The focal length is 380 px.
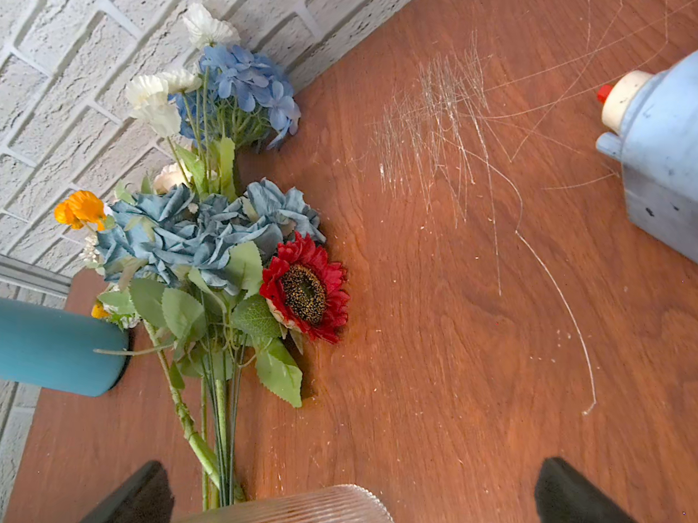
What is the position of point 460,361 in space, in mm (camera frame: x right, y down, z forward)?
(75, 63, 250)

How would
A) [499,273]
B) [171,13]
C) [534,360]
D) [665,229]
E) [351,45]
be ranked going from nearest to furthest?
[665,229] → [534,360] → [499,273] → [171,13] → [351,45]

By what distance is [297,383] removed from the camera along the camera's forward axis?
31.4cm

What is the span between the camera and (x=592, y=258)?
222 mm

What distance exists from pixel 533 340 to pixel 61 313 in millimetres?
570

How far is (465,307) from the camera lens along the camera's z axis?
261mm

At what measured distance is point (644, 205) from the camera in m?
0.18

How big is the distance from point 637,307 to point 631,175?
71 mm

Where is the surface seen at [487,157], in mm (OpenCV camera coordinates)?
(107, -75, 290)

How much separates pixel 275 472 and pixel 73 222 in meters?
0.40

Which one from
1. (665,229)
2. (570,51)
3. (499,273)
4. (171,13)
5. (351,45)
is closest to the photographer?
(665,229)

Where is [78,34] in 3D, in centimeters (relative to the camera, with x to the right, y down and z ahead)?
(-30.5, -23.9, 43.2)

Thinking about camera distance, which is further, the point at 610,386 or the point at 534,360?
the point at 534,360

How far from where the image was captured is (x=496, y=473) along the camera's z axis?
216 mm

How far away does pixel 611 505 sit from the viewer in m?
0.07

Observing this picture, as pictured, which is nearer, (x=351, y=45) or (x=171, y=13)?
(x=171, y=13)

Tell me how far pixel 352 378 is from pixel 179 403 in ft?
0.58

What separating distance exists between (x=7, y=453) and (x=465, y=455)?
86.0 centimetres

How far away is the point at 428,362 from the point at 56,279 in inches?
31.22

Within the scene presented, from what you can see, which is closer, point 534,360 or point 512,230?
point 534,360

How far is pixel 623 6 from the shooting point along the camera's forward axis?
0.26 metres

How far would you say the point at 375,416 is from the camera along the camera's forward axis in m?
0.28

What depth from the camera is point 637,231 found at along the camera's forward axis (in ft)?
0.69
